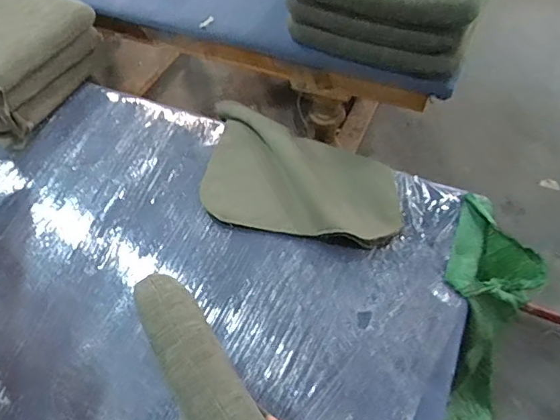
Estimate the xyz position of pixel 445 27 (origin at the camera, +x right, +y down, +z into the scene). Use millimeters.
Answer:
(354, -393, 1058)

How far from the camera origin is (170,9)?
1.398 m

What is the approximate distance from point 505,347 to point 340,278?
79.4cm

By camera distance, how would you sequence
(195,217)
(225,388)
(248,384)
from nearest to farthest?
(225,388) < (248,384) < (195,217)

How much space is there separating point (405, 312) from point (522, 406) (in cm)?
73.7

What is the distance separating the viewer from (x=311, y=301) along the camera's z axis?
3.143ft

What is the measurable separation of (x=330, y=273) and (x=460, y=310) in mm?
259

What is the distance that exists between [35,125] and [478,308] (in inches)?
45.01

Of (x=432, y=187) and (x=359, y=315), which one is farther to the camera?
(x=432, y=187)

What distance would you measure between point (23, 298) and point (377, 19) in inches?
38.79

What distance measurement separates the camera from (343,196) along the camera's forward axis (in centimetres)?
105.2

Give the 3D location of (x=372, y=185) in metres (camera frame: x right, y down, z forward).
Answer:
(0.205, -0.055, 1.100)

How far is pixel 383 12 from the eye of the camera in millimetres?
1097

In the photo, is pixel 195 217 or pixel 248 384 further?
pixel 195 217

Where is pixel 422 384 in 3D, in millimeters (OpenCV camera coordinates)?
(246, 303, 873)

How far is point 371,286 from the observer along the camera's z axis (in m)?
0.981

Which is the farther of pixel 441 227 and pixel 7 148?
pixel 7 148

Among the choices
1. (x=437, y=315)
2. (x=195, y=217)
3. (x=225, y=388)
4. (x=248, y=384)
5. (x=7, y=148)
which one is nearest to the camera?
(x=225, y=388)

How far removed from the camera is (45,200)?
45.15 inches

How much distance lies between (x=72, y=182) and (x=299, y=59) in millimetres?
676

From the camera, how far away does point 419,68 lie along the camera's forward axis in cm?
115.6

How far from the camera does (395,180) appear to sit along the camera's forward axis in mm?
1143

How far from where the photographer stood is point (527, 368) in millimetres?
1487
